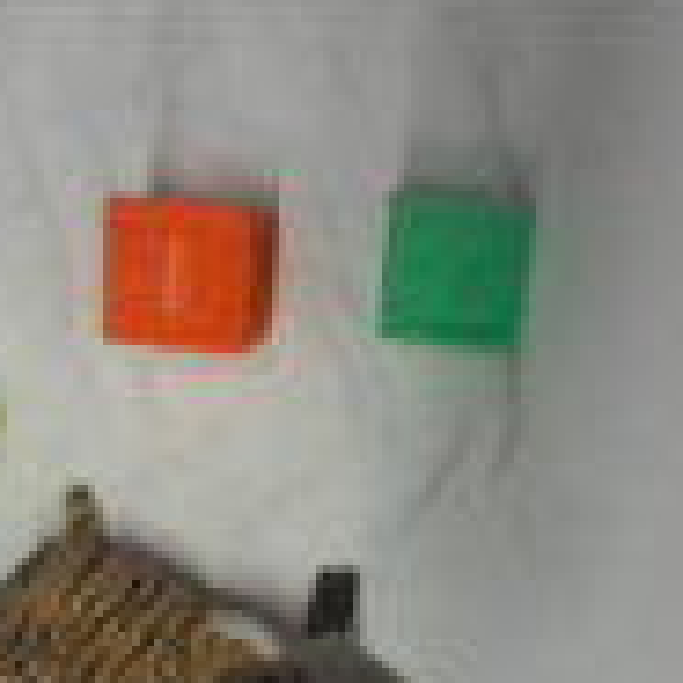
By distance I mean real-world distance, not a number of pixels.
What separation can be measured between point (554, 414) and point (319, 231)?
0.425ft

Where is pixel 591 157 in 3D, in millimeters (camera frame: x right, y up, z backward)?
(105, 76, -379)

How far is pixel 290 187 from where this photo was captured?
390 millimetres

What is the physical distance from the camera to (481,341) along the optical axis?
1.112ft

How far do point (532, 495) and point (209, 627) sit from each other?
0.154m

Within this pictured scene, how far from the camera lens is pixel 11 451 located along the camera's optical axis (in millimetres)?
411

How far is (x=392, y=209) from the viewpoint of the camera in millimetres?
337

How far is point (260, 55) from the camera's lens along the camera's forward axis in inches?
15.23

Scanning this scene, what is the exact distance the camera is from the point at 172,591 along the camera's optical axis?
0.380m

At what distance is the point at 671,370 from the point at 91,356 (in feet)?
0.836

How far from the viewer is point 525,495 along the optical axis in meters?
0.393

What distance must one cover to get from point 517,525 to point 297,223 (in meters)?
0.165

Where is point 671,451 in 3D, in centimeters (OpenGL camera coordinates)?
(14.9, -4.9, -38.6)

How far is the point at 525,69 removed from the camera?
0.378 m

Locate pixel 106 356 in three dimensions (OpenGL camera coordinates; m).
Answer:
(-0.102, -0.008, -0.403)

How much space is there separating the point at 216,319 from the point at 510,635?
199 mm

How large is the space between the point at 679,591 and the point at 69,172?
12.85 inches

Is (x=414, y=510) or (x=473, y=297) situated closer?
(x=473, y=297)

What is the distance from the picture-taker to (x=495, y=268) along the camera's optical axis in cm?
33.5

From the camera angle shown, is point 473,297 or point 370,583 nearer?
point 473,297
